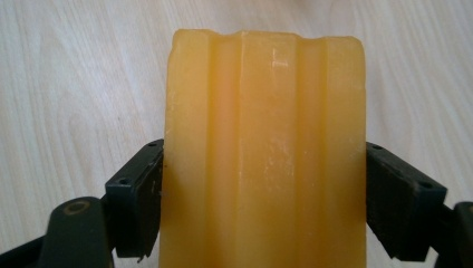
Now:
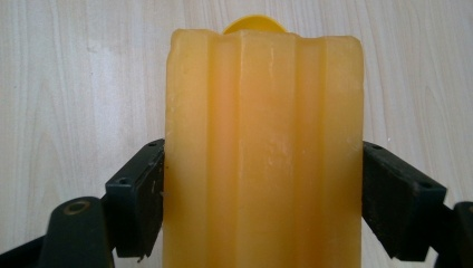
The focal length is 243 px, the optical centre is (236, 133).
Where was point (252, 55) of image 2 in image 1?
moved
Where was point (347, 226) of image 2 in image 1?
moved
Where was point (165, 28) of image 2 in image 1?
out of view
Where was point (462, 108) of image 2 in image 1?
out of view
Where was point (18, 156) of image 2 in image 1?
out of view
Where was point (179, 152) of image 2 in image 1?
moved
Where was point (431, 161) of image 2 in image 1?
out of view
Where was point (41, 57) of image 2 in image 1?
out of view
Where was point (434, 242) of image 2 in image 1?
on the gripper
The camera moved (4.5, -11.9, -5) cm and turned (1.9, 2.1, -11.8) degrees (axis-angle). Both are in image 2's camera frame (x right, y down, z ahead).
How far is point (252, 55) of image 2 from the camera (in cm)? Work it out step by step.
Match in image 1: it moved, so can't triangulate
Estimated depth ≈ 7.9 cm
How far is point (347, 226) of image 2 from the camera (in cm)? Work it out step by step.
Match in image 1: it moved, so can't triangulate
Estimated depth ≈ 8.1 cm
